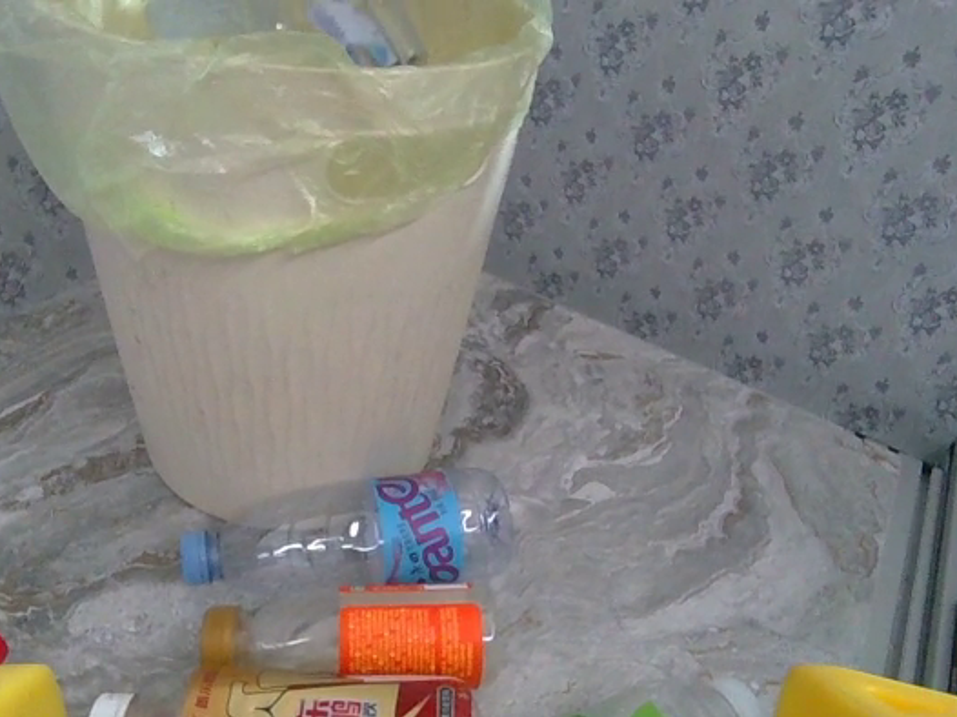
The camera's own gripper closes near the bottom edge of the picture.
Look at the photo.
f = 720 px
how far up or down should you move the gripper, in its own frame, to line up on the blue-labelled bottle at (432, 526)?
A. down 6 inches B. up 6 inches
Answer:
A.
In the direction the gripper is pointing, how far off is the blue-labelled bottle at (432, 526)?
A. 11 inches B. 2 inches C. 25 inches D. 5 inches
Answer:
A.
